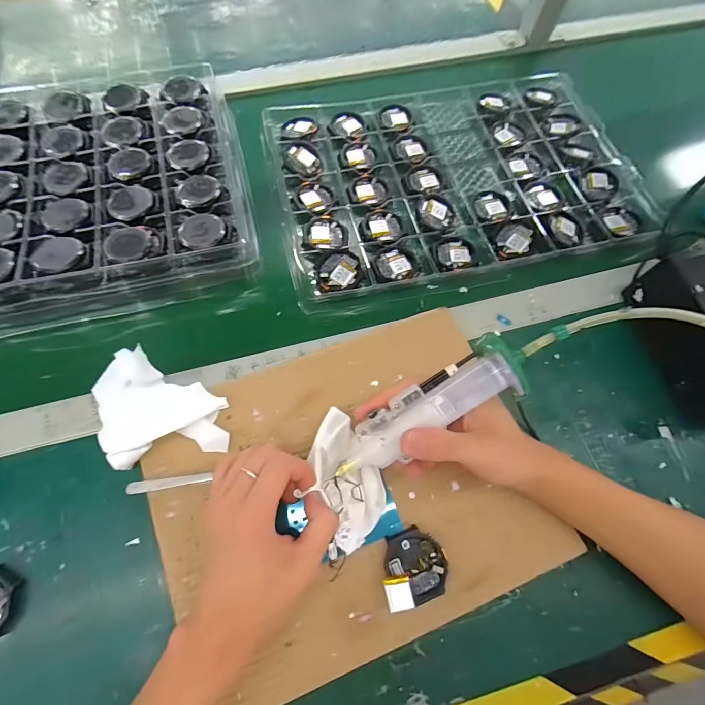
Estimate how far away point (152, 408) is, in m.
0.279
